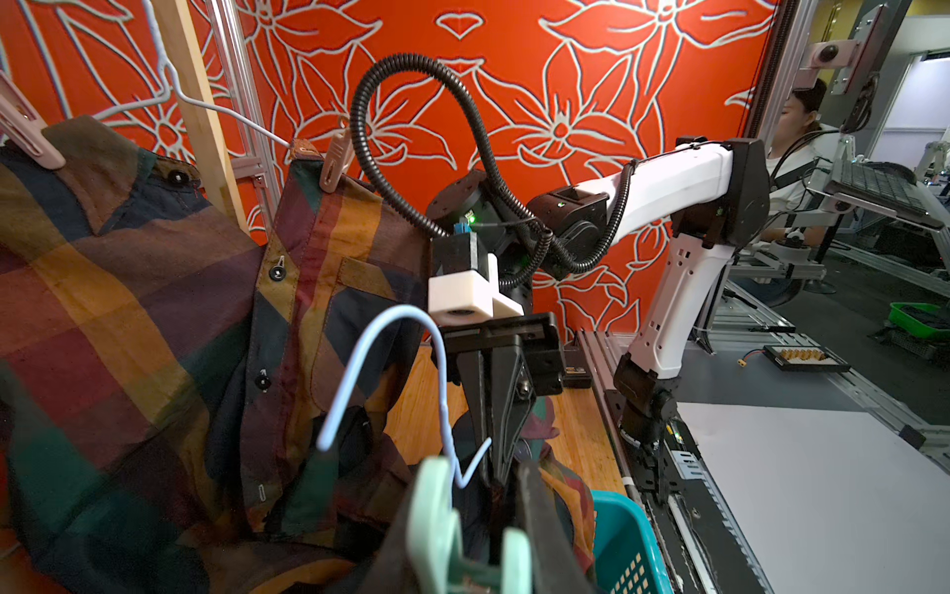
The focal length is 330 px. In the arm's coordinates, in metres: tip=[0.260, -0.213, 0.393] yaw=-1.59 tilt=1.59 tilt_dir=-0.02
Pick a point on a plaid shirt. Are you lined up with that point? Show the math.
Plaid shirt: pixel (176, 341)
Spot straight below the gripper: below the picture
Gap right in the picture ≈ -0.238 m
Gap up in the picture ≈ 0.150 m
Picture right, in the arm's axes = (cos(yaw), sin(yaw)) = (cos(-1.59), sin(-1.59)) = (-0.019, -1.000)
Picture up, in the arm's axes = (-sin(yaw), cos(yaw)) = (1.000, -0.019)
Move = gap right × picture right + gap up × picture up = -0.238 × (-0.019, -1.000) + 0.150 × (1.000, -0.019) = (0.155, 0.235) m
Target = tip + move = (0.260, -0.213) + (0.155, 0.235) = (0.415, 0.022) m
Length of the move = √(0.155² + 0.235²) = 0.282 m
Lined up (within 0.02 m)? 0.282 ≥ 0.02, so no
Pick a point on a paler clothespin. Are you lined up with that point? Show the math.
Paler clothespin: pixel (341, 153)
Spot straight below the gripper: below the picture
Gap right in the picture ≈ -0.105 m
Gap up in the picture ≈ 0.212 m
Picture right, in the arm's axes = (cos(yaw), sin(yaw)) = (cos(-1.59), sin(-1.59)) = (-0.019, -1.000)
Picture up, in the arm's axes = (-sin(yaw), cos(yaw)) = (1.000, -0.019)
Move = gap right × picture right + gap up × picture up = -0.105 × (-0.019, -1.000) + 0.212 × (1.000, -0.019) = (0.214, 0.101) m
Target = tip + move = (0.260, -0.213) + (0.214, 0.101) = (0.474, -0.112) m
Length of the move = √(0.214² + 0.101²) = 0.237 m
Lined up (within 0.02 m)? 0.237 ≥ 0.02, so no
